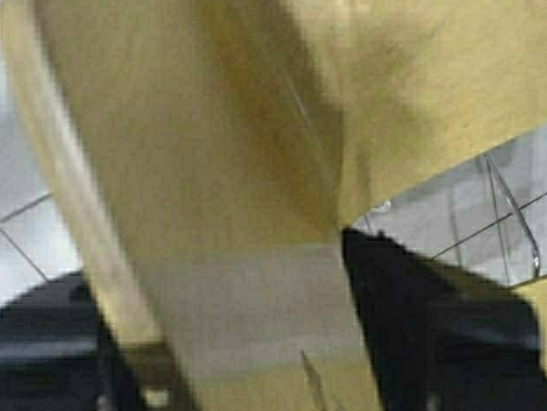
Query: I want to know how far point (430, 206) is from the camera. I need it in millimetres. Return JSON.
Result: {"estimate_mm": 1068}
Query: Camera-to-point (540, 142) range, in millimetres? Return JSON.
Result: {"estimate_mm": 1101}
Query: Find which of point (485, 220) and point (395, 102) lies farther from the camera. Return JSON.
Result: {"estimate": "point (485, 220)"}
Query: If you measured straight from point (417, 87) to point (485, 220) with a ruler, what would you get, in millimetres? Return JSON.
Result: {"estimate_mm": 697}
Query: What's the depth of point (358, 67) in this frame, in millimetres? Return JSON.
Result: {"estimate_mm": 495}
Query: What's the range from the camera to point (536, 63), in millimetres? Return JSON.
Result: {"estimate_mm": 531}
Query: Calculate the distance from point (395, 102) to point (540, 142). I need it in millimetres. Return JSON.
Result: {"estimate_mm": 703}
